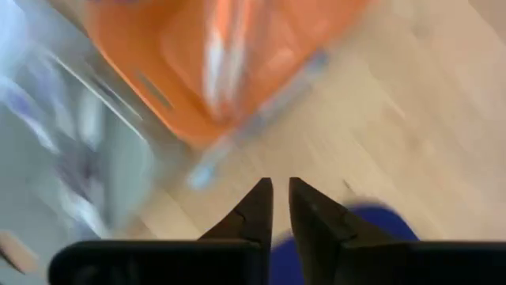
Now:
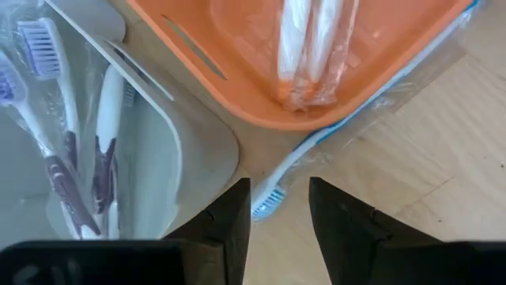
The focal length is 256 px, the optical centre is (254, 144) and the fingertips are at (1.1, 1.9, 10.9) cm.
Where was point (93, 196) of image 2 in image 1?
[81, 174]
